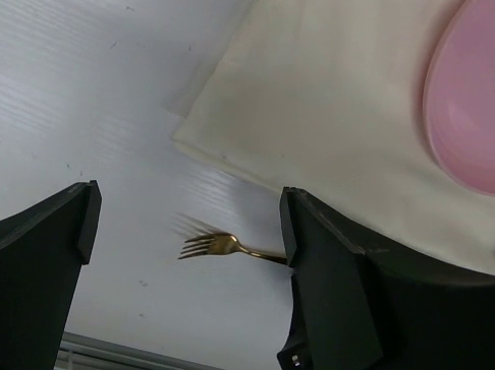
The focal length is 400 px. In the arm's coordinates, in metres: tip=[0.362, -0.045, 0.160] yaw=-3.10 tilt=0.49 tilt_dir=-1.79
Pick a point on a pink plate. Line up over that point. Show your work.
Pink plate: pixel (476, 95)
Spot straight below the gripper: (168, 90)
Offset right in the image: about 0.233 m
Offset up in the image: about -0.007 m
Image right, in the arm's axes = (cos(yaw), sin(yaw)) = (cos(-3.10), sin(-3.10)) = (-0.999, -0.042)
Image up, in the arm's axes = (-sin(yaw), cos(yaw)) = (0.042, -0.999)
Move = offset right * image right + offset up * image up = 0.233 * (-0.999, -0.042) + (-0.007) * (0.042, -0.999) = (-0.233, -0.003) m
Target = tip + move = (0.362, -0.045) + (-0.233, -0.003) = (0.129, -0.048) m
Distance to move = sqrt((-0.233)^2 + (-0.003)^2) = 0.233 m
Lined up to begin with (within 0.02 m)? 0.233 >= 0.02, so no
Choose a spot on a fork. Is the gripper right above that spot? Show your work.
Fork: pixel (214, 243)
Spot straight below the gripper: (168, 90)
Offset right in the image: about 0.034 m
Offset up in the image: about -0.138 m
Image right, in the arm's axes = (cos(yaw), sin(yaw)) = (cos(-3.10), sin(-3.10)) = (-0.999, -0.042)
Image up, in the arm's axes = (-sin(yaw), cos(yaw)) = (0.042, -0.999)
Move = offset right * image right + offset up * image up = 0.034 * (-0.999, -0.042) + (-0.138) * (0.042, -0.999) = (-0.040, 0.136) m
Target = tip + move = (0.362, -0.045) + (-0.040, 0.136) = (0.322, 0.091) m
Distance to move = sqrt((-0.040)^2 + 0.136^2) = 0.142 m
Lined up (within 0.02 m)? 0.142 >= 0.02, so no
